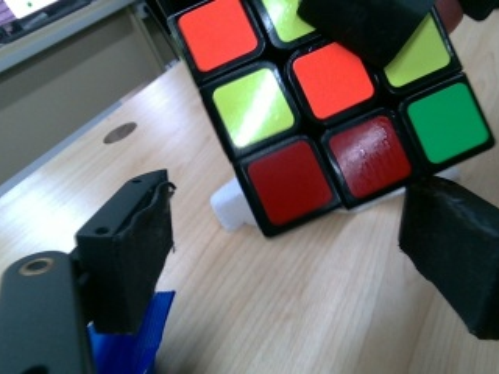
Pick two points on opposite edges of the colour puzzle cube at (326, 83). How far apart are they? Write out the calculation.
Physical span ≈ 6.9 cm
Edges: (217, 131), (444, 32)
Span in pixels = √((444 − 217)² + (131 − 32)²) = 248 px
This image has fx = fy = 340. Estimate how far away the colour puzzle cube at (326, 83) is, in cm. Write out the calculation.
Depth = focal length × physical span ÷ span in pixels = 340 × 6.9 ÷ 248 = 9.5 cm
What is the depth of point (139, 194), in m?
0.090
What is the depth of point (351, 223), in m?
0.207
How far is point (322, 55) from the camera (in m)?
0.095
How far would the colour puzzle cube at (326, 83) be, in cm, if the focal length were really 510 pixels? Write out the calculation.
Depth = focal length × physical span ÷ span in pixels = 510 × 6.9 ÷ 248 = 14.2 cm
